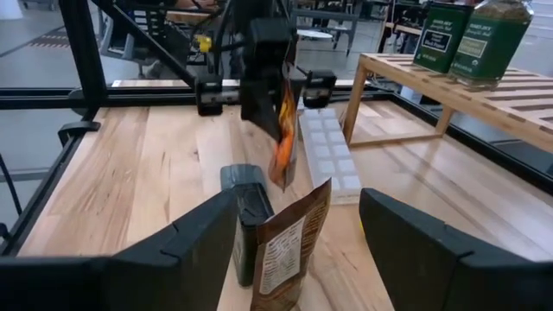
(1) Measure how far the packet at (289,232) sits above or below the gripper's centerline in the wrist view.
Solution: 6.6 cm down
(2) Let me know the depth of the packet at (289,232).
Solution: 19.8 cm
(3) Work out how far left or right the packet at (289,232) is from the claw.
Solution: 0.1 cm left
